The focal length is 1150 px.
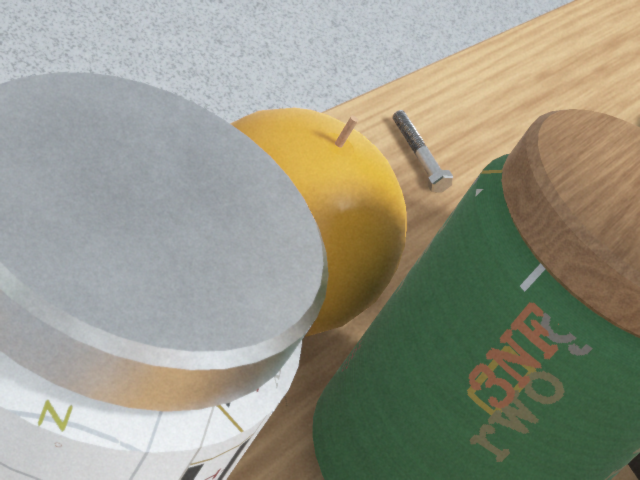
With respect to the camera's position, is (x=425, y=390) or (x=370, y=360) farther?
(x=370, y=360)

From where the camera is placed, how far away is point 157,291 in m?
0.186

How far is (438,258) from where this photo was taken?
291 millimetres

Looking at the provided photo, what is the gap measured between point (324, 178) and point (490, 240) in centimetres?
6.7

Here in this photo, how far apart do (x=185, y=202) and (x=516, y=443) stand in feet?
0.388

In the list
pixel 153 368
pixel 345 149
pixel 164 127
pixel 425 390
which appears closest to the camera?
pixel 153 368

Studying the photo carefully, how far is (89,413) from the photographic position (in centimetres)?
18.4

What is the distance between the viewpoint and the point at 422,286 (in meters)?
0.294

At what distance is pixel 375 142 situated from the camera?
1.547 feet

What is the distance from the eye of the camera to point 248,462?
32.2 cm

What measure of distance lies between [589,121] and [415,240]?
148 millimetres

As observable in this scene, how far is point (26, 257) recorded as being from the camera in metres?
0.178

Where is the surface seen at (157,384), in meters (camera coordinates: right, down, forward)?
(-0.025, 0.023, 0.181)

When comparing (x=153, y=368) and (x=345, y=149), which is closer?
(x=153, y=368)

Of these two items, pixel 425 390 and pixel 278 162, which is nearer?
pixel 425 390

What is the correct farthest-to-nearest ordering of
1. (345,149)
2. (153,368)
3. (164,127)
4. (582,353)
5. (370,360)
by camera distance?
(345,149) > (370,360) > (582,353) > (164,127) > (153,368)

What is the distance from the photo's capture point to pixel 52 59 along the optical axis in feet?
5.651

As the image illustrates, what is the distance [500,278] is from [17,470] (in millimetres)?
124

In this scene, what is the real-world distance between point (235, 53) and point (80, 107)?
1784 millimetres

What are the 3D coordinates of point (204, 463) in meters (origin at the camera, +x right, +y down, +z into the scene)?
(-0.020, 0.039, 0.200)

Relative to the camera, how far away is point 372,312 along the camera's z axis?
39.4cm

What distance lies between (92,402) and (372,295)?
16.4 centimetres

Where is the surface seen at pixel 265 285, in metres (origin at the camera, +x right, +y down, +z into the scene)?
(-0.009, 0.008, 0.199)
